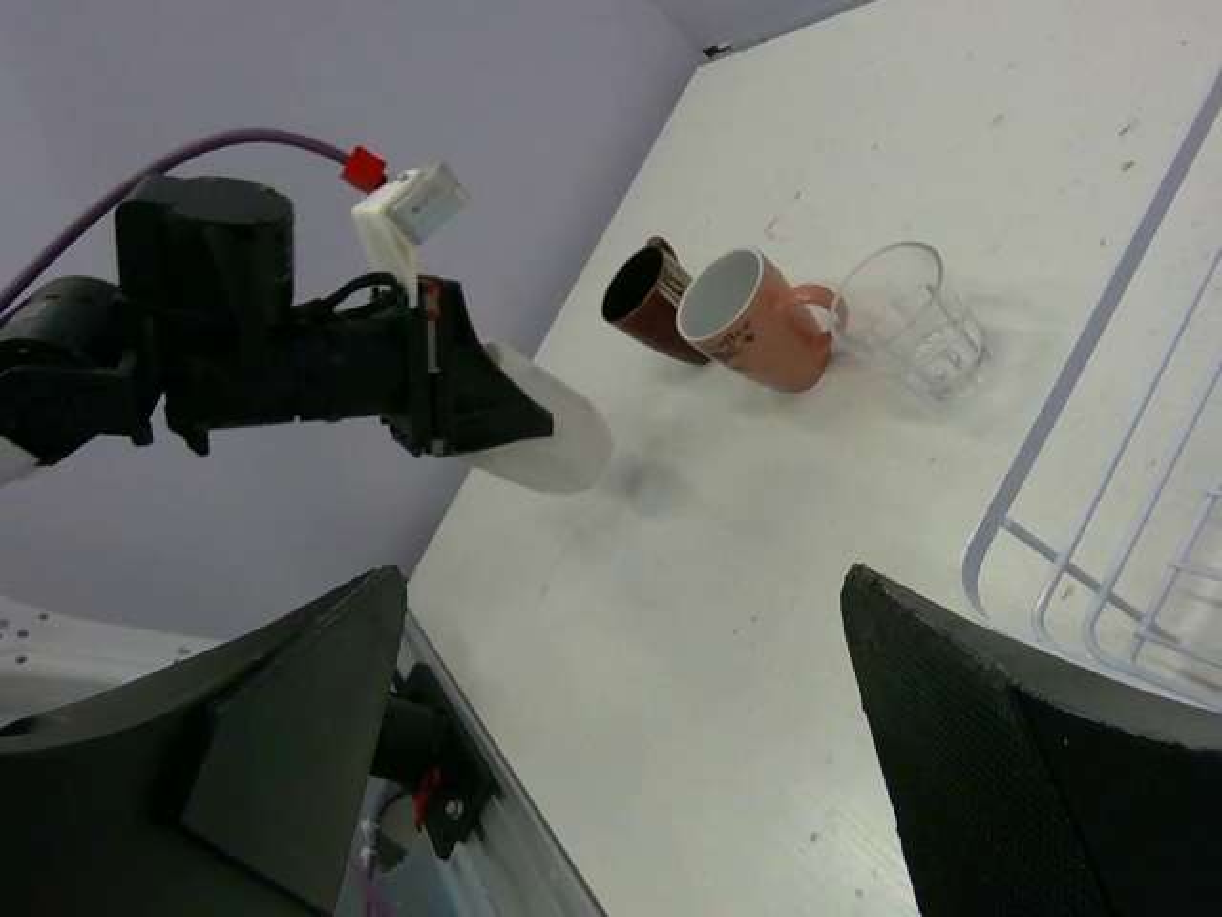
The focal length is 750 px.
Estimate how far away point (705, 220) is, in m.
0.692
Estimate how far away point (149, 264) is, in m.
0.317
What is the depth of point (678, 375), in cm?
61.1
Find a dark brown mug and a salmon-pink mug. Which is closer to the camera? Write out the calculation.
Dark brown mug: pixel (646, 287), depth ≈ 56.5 cm
Salmon-pink mug: pixel (745, 316), depth ≈ 43.1 cm
Depths: 43.1 < 56.5
Answer: salmon-pink mug
